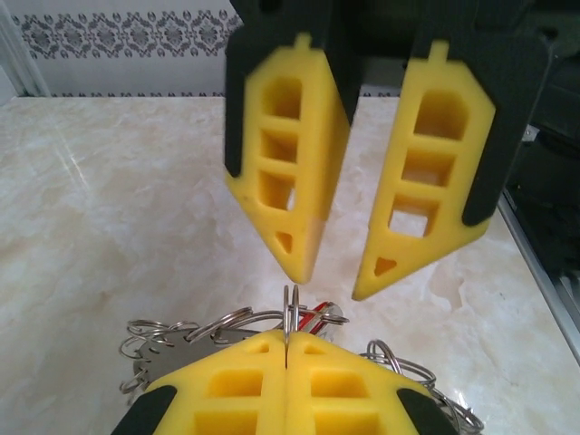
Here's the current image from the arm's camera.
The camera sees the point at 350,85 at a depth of 4.5 in.
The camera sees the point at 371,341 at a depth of 10.1 in.
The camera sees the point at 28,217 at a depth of 14.9 in.
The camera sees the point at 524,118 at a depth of 2.8 in.
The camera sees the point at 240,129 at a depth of 3.7 in.
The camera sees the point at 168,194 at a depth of 15.6 in.
